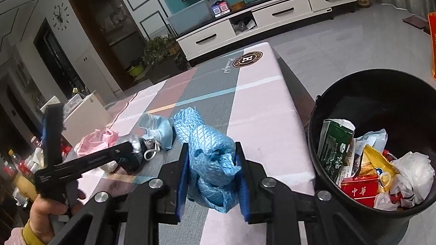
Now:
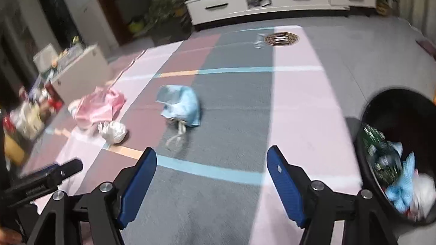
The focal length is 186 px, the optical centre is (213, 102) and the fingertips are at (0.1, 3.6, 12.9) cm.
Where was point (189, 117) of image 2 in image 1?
[163, 140]
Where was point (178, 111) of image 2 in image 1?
[155, 135]
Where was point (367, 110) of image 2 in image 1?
[317, 102]
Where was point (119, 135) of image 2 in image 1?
[112, 164]
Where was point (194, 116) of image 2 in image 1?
[168, 140]
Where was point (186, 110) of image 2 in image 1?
[162, 134]
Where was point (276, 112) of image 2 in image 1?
[231, 126]
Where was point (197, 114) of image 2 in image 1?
[171, 139]
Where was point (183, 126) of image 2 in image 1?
[158, 147]
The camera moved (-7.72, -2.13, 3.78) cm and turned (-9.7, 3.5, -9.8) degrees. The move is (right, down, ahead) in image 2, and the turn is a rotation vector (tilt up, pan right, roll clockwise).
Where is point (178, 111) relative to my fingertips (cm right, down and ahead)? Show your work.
In image 1: (155, 135)
Lens distortion: too large to triangulate
Depth ≈ 25.8 cm
Right of the camera ≈ -5.0 cm
Down from the camera ≈ 1.3 cm
From the fingertips = (right, down, depth) − fingertips = (-5.0, 1.3, 25.8) − (0.1, 3.6, 12.9) = (-5.1, -2.3, 12.9) cm
Between the fingers? no
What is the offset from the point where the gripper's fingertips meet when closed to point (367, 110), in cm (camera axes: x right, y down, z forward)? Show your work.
In image 1: (317, 102)
Lens distortion: too large to triangulate
Depth ≈ 18.5 cm
Right of the camera ≈ 20.5 cm
Down from the camera ≈ 1.1 cm
From the fingertips = (right, down, depth) − fingertips = (20.5, 1.1, 18.5) − (0.1, 3.6, 12.9) = (20.4, -2.5, 5.6) cm
Between the fingers? no
